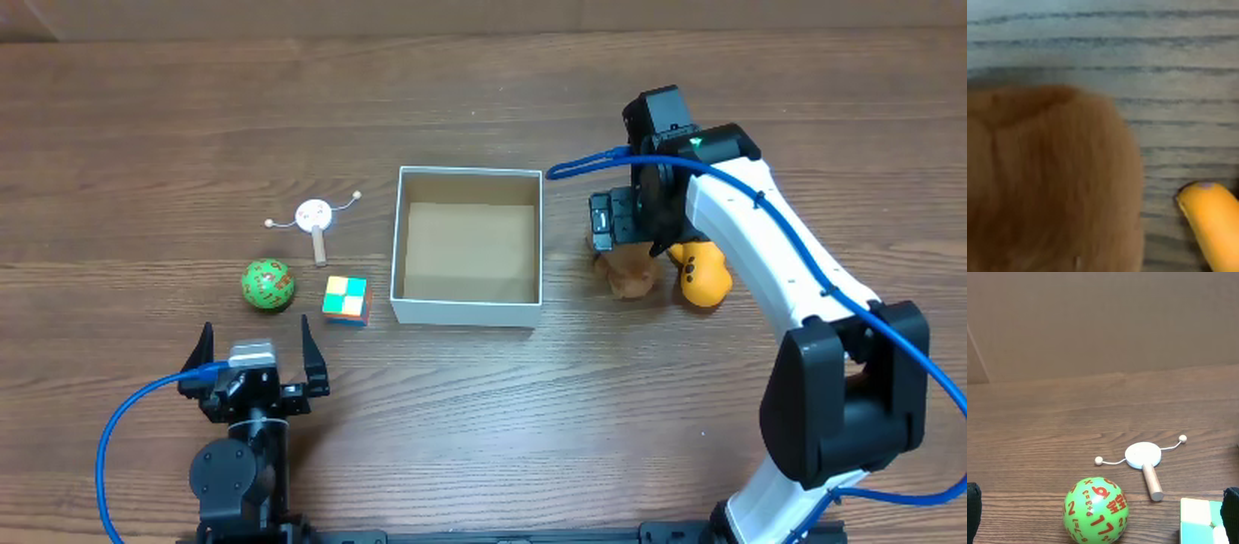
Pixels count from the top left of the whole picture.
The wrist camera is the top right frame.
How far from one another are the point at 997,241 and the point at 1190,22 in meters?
0.11

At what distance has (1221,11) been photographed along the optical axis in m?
0.18

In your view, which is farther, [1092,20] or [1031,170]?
[1092,20]

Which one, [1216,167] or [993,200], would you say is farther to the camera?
[1216,167]

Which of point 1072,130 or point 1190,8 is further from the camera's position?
point 1190,8

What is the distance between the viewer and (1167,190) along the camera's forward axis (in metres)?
0.19

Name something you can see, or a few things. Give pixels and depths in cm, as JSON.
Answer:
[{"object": "plush", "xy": [993, 265], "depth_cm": 9.4}]

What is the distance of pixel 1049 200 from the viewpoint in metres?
0.10

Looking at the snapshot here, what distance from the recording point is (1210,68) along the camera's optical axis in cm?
18.2

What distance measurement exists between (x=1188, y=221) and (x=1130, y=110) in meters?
0.04

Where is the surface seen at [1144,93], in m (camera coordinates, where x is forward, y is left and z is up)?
(0.179, -0.013, 0.014)

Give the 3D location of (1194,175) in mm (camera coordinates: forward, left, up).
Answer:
(187, -32, -15)

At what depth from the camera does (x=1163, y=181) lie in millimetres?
186

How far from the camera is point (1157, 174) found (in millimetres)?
185

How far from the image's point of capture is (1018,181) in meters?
0.10

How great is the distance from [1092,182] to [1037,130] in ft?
0.05

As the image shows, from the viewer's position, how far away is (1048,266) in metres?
0.10

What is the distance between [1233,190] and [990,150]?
0.374ft
